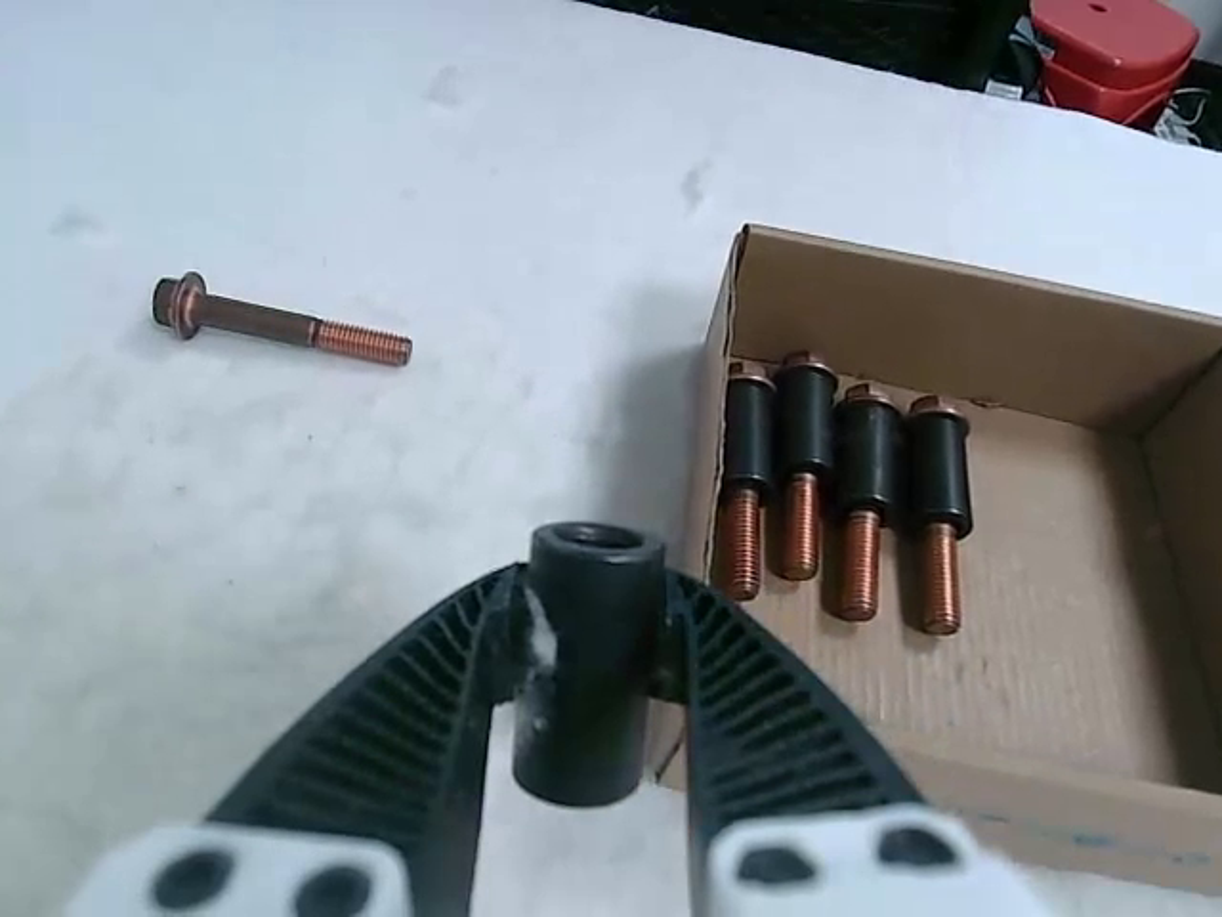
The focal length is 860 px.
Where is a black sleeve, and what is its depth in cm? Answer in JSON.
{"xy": [583, 669], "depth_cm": 12.3}
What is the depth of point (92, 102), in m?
0.331
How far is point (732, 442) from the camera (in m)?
0.247
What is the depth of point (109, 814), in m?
0.184
